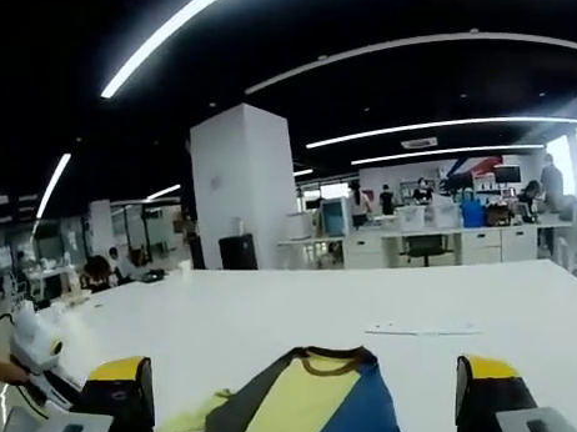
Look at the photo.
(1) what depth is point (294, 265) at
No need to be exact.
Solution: 3.51 m, roughly.
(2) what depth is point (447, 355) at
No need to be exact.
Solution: 0.39 m, roughly.
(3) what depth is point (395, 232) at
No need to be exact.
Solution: 2.40 m, roughly.
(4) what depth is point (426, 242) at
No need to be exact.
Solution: 3.05 m, roughly.
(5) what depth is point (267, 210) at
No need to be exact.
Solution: 3.32 m, roughly.
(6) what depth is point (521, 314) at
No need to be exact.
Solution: 0.43 m, roughly.
